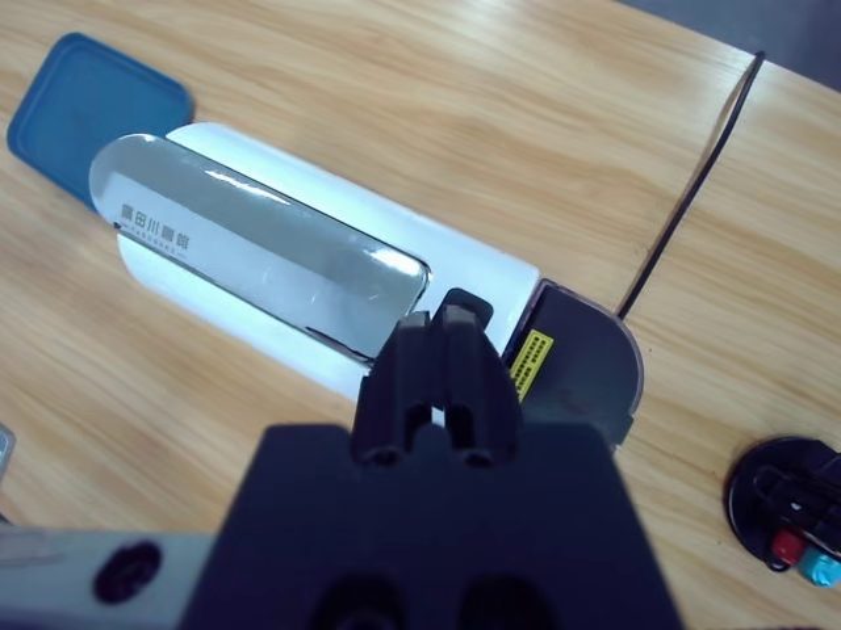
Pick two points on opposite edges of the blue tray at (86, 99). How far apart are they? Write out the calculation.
Real span: about 17.2 cm
Edge pixels: (54, 181), (137, 62)
Span in pixels = sqrt((137 - 54)^2 + (181 - 62)^2) = 145 px
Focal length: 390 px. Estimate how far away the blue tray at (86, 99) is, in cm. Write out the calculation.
Depth = focal length * real span / span in pixels = 390 * 17.2 / 145 = 46.3 cm
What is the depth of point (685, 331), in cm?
34.8
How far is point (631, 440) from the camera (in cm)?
34.9
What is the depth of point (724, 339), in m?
0.343
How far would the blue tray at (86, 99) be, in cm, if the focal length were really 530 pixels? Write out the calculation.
Depth = focal length * real span / span in pixels = 530 * 17.2 / 145 = 62.9 cm
